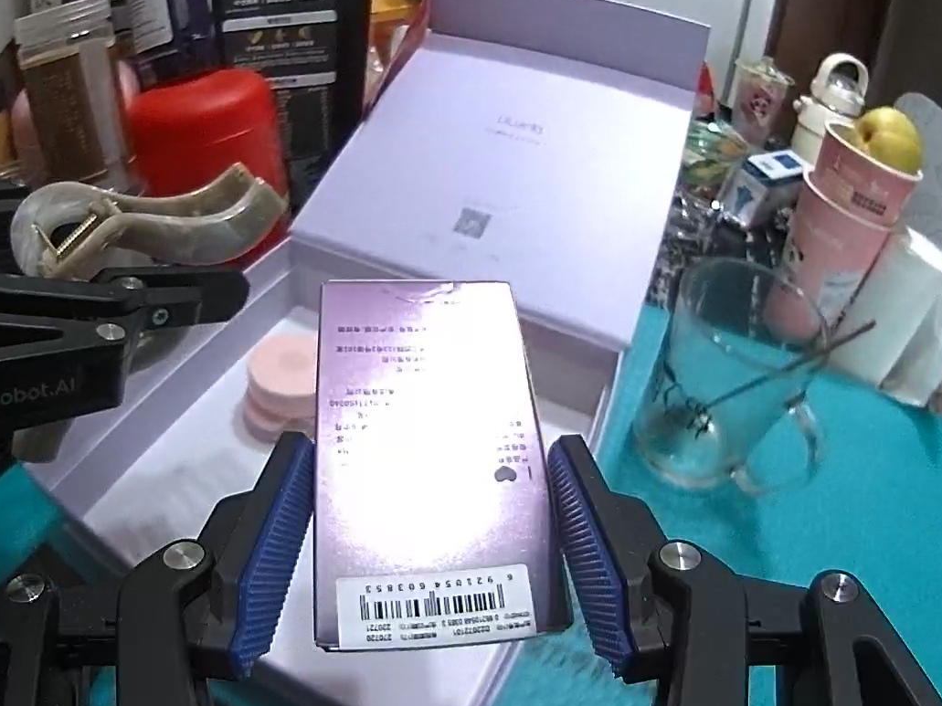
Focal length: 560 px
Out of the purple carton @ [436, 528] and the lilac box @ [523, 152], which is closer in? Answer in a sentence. For the purple carton @ [436, 528] versus the lilac box @ [523, 152], closer to the camera is the purple carton.
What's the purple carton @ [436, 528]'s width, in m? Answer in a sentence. For the purple carton @ [436, 528], the width is 0.047 meters.
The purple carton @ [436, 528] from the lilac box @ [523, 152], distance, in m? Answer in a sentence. distance from the purple carton @ [436, 528] to the lilac box @ [523, 152] is roughly 0.294 meters
